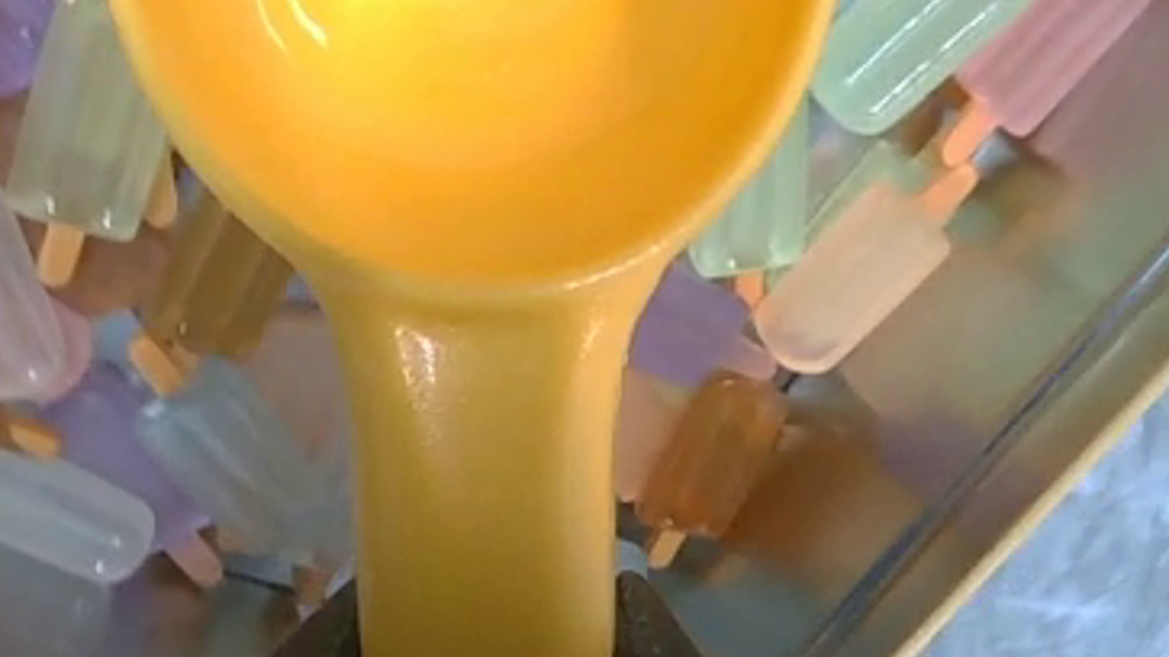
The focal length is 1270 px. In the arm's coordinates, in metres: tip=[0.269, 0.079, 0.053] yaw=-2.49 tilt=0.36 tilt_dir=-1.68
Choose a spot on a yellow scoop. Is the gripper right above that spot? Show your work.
Yellow scoop: at (478, 152)
Spot straight below the gripper: (497, 602)
Offset right in the image ≈ -0.002 m
Offset up in the image ≈ 0.060 m
Image right, in the arm's axes = (cos(yaw), sin(yaw)) = (cos(-2.49), sin(-2.49)) = (-0.795, -0.606)
Image up, in the arm's axes = (-sin(yaw), cos(yaw)) = (0.606, -0.795)
Move = offset right × image right + offset up × image up = -0.002 × (-0.795, -0.606) + 0.060 × (0.606, -0.795) = (0.038, -0.046) m
Target = tip + move = (0.269, 0.079) + (0.038, -0.046) = (0.307, 0.033) m
Length of the move = √(0.038² + (-0.046)²) = 0.060 m
Lined up (within 0.02 m)? 0.060 ≥ 0.02, so no
